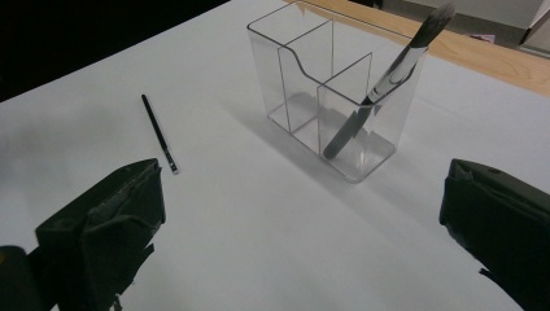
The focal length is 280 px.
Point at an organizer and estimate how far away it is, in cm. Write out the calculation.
Pixel: (326, 55)
Endpoints: (257, 66), (405, 118)
Span in pixels = √((405 - 257)² + (118 - 66)²) = 157 px
Real span ≈ 13.1 cm
Distance from the camera = focal length × real span / span in pixels = 280 × 13.1 / 157 = 23.4 cm
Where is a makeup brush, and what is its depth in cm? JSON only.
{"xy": [396, 75], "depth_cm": 17.6}
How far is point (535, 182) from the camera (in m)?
0.215
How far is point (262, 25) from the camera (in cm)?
23.7
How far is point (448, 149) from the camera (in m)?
0.245
